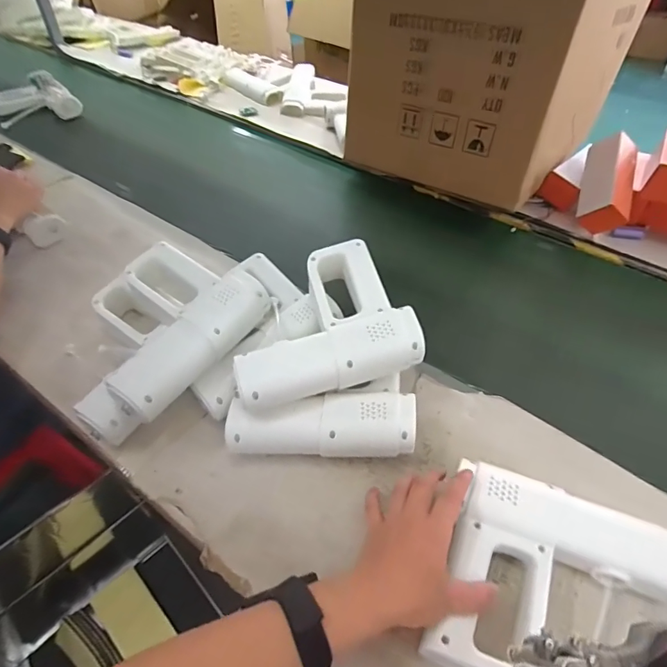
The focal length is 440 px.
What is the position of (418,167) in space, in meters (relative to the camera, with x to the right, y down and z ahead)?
(0.160, -0.313, 0.835)

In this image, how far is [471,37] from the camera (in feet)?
2.229

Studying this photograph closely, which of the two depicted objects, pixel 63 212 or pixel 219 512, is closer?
pixel 219 512

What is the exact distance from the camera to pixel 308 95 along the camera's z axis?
3.851ft

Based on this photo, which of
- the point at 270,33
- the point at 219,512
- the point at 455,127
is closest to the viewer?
the point at 219,512

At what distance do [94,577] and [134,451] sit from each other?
2.404 ft

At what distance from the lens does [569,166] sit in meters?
0.875

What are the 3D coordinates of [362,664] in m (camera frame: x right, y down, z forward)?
(0.025, 0.286, 0.383)

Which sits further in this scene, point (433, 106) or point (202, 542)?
point (433, 106)

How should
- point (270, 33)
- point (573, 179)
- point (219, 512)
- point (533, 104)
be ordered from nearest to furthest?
point (219, 512) < point (533, 104) < point (573, 179) < point (270, 33)

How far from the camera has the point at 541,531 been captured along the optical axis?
41.7 centimetres

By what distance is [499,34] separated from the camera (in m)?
0.659

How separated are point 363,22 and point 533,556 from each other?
82.5 centimetres

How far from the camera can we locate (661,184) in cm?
76.7

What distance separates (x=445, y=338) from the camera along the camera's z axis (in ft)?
2.363

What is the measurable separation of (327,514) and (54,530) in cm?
65.2

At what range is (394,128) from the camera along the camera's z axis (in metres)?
0.818

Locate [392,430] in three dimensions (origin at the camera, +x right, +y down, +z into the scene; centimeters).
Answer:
(6.3, 10.4, 47.2)

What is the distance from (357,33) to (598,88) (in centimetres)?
48.6

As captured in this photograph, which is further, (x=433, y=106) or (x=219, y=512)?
(x=433, y=106)

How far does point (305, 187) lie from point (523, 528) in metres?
0.749

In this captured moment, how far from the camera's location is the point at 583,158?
0.867 m

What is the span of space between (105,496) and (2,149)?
2.616ft
